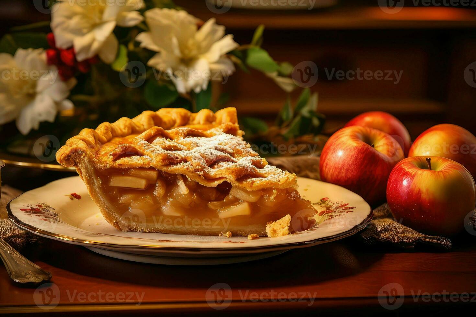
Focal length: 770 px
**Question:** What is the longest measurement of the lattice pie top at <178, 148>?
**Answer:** 17 cm

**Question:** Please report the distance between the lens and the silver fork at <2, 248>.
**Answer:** 49 cm

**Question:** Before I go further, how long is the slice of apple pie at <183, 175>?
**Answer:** 19 cm

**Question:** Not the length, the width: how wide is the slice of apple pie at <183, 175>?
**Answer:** 9 cm

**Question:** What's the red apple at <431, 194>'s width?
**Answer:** 6 cm

